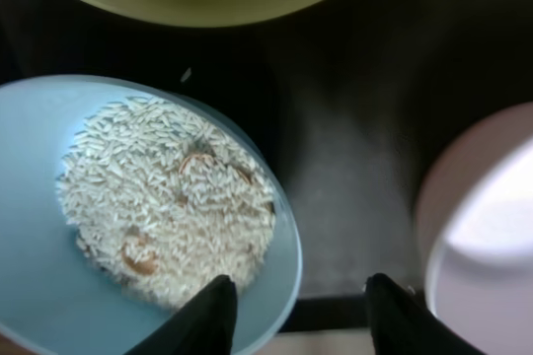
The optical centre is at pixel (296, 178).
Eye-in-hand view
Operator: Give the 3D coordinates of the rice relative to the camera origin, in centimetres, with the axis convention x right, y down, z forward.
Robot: (-5.4, 0.5, 13.2)
